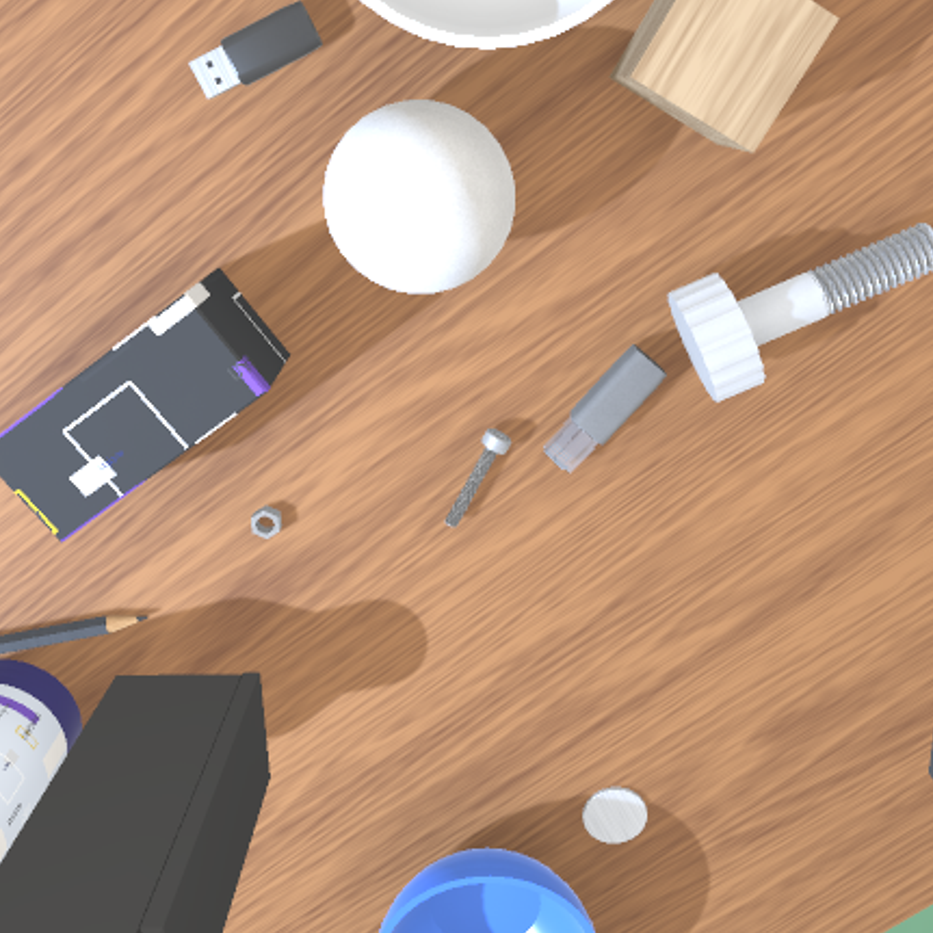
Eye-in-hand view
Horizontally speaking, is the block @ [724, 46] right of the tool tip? Yes
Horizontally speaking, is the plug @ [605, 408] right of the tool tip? Yes
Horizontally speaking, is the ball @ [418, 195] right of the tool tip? No
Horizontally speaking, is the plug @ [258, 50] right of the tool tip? No
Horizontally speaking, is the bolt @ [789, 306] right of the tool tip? Yes
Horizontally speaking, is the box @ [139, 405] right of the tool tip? No
